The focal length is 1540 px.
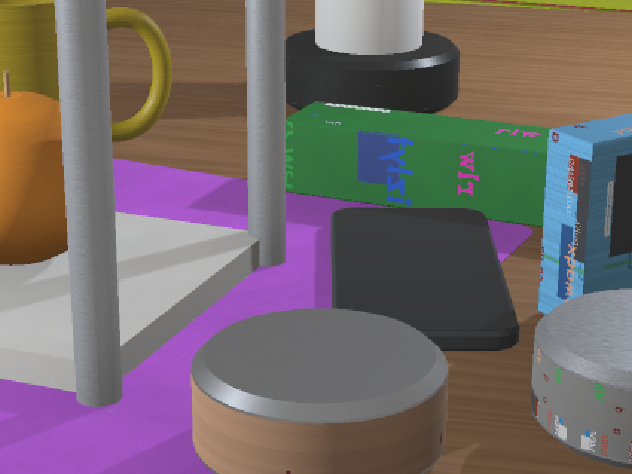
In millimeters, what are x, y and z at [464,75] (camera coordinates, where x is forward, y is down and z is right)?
(1021, -108, 99)

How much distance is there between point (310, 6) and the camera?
48.52 inches

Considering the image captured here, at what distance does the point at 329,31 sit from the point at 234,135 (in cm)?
9.8

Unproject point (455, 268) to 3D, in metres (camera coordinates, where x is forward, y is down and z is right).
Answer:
(0.658, 0.013, 0.060)

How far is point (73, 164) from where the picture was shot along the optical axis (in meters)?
0.520

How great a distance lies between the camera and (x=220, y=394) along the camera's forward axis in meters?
0.485

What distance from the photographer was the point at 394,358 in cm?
50.4

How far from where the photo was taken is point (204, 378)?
495 mm

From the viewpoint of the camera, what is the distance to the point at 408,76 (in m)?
0.904

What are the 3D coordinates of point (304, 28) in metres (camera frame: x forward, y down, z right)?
(1.153, -0.156, -0.009)

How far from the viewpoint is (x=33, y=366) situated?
56.4 cm

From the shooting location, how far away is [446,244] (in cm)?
68.6

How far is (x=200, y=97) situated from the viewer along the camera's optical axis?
0.961 meters
